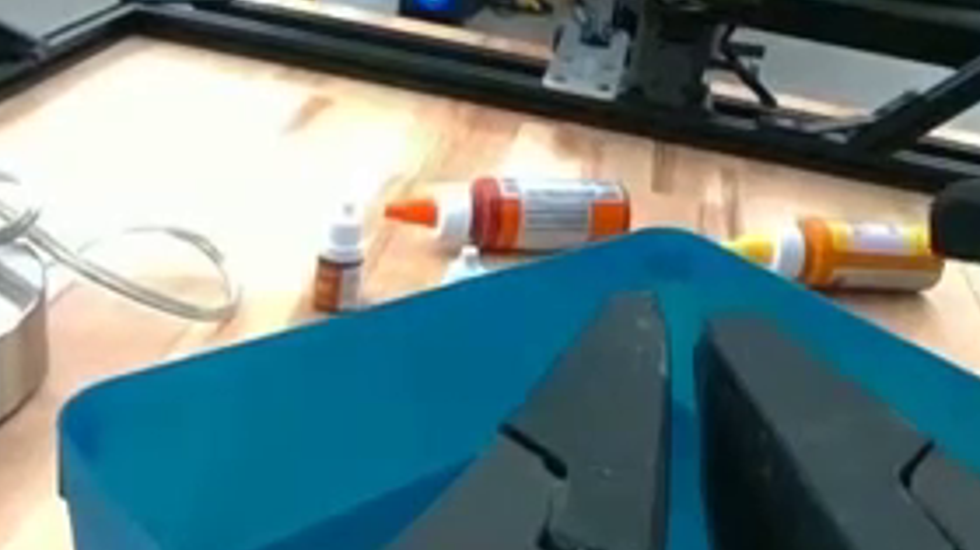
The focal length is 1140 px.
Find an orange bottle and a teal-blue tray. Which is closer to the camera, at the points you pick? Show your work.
Orange bottle: at (505, 211), depth ≈ 59.4 cm
Teal-blue tray: at (257, 457), depth ≈ 33.5 cm
Comparison: 33.5 < 59.4
Closer to the camera: teal-blue tray
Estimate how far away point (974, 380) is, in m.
0.38
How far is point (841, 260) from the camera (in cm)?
65.1
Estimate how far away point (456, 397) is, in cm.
38.2
